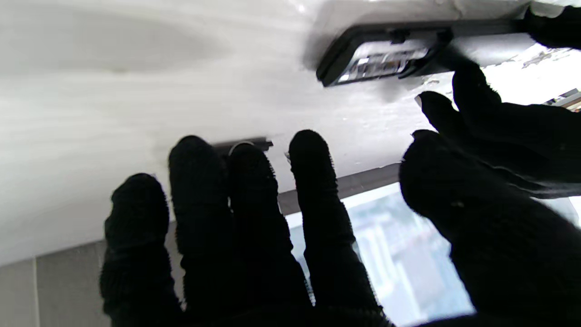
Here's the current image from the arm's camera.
From the viewpoint of this photo, point [403, 46] is 11 centimetres away.
From the viewpoint of this photo, the remote at [381, 56] is 11 centimetres away.
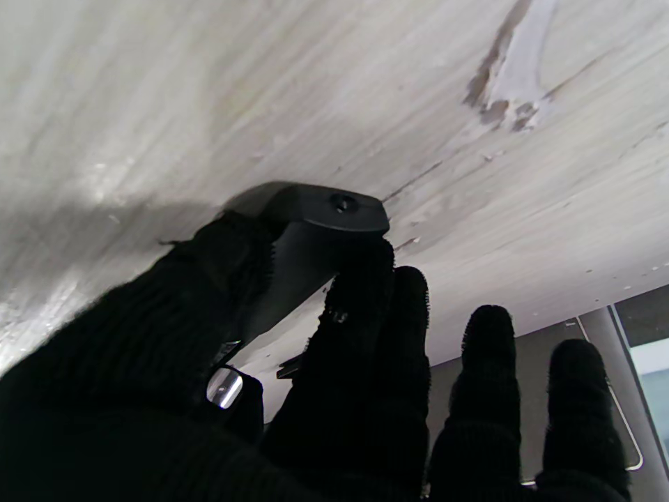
From the viewpoint of this photo, point [200, 27] is 6 centimetres away.
From the viewpoint of this photo, the remote at [310, 230] is 10 centimetres away.
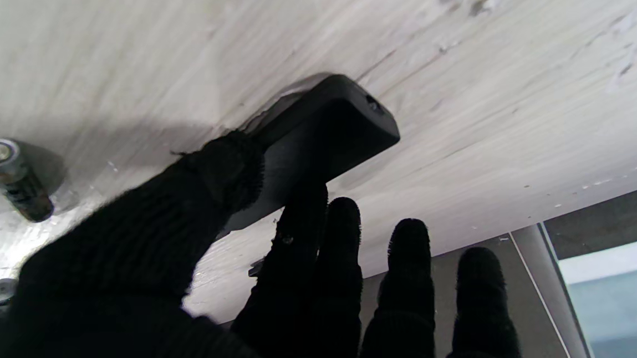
From the viewpoint of this photo, the remote at [339, 127] is 10 centimetres away.
From the viewpoint of this photo, point [332, 50] is 8 centimetres away.
